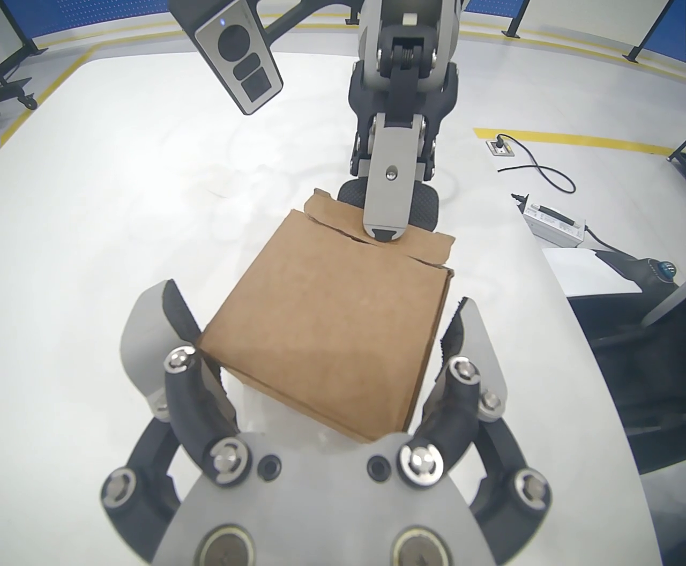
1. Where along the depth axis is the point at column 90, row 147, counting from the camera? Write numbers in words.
Two hundred sixty-six millimetres
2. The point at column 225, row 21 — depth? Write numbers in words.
One hundred eight millimetres
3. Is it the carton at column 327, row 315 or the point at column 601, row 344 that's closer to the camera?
The carton at column 327, row 315
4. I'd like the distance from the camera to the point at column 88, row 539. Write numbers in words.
One hundred thirteen millimetres
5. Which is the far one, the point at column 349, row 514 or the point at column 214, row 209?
The point at column 214, row 209
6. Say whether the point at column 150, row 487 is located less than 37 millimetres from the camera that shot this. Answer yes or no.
No
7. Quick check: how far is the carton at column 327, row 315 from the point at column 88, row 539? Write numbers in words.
One hundred seventy-two millimetres
